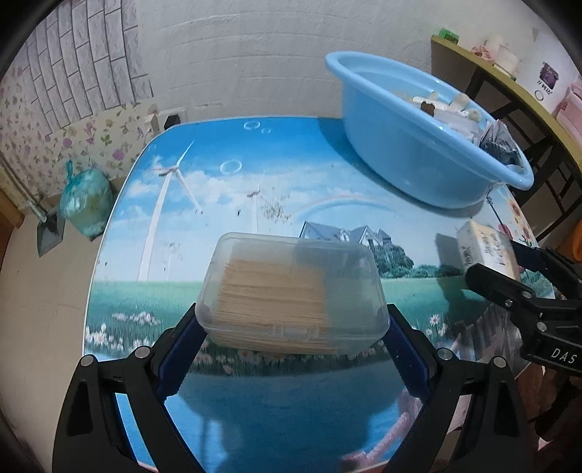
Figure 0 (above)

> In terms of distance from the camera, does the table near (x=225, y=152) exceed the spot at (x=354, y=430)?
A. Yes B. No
A
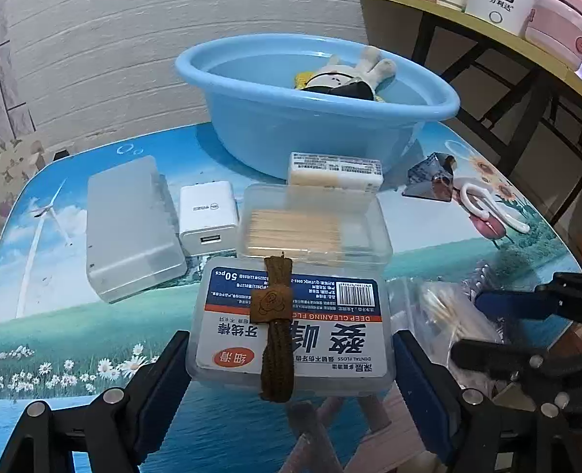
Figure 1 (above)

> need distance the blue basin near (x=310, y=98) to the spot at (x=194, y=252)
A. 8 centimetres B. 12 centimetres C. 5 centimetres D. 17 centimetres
B
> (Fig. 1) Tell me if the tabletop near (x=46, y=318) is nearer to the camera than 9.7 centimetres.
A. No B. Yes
A
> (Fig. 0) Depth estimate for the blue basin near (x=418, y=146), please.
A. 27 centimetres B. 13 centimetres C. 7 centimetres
B
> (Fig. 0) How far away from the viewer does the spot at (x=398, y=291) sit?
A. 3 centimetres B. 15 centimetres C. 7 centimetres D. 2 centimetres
B
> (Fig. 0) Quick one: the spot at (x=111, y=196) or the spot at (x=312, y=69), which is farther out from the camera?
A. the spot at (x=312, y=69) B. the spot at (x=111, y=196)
B
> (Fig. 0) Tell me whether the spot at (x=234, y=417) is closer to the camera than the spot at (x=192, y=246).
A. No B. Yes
B
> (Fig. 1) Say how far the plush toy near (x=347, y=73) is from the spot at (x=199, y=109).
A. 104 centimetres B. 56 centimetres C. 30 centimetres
B
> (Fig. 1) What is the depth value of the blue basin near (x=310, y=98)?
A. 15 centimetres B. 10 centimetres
A
